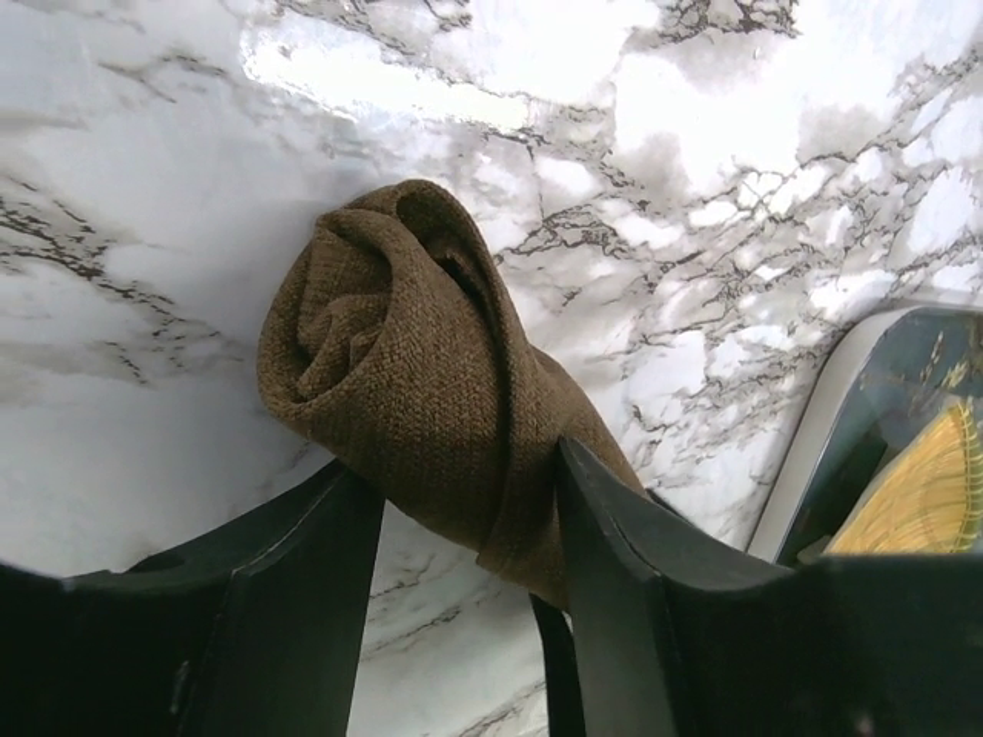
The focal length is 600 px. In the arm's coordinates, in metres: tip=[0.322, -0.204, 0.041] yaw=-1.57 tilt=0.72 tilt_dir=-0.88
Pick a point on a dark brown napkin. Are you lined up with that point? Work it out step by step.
Dark brown napkin: pixel (397, 356)
Where the gripper would land if it went straight down: (469, 451)
Gap right in the image ≈ -0.024 m
Gap up in the image ≈ 0.036 m
Image right, in the arm's axes = (cos(yaw), sin(yaw)) = (cos(-1.57), sin(-1.57)) = (0.001, -1.000)
Image up, in the arm's axes = (-sin(yaw), cos(yaw)) = (1.000, 0.001)
Move = gap right × image right + gap up × image up = -0.024 × (0.001, -1.000) + 0.036 × (1.000, 0.001) = (0.036, 0.024) m
Goal = tip + move = (0.322, -0.204) + (0.036, 0.024) = (0.358, -0.180) m
Distance to move = √(0.036² + 0.024²) = 0.043 m
Lined up (within 0.02 m)? 0.043 ≥ 0.02, so no
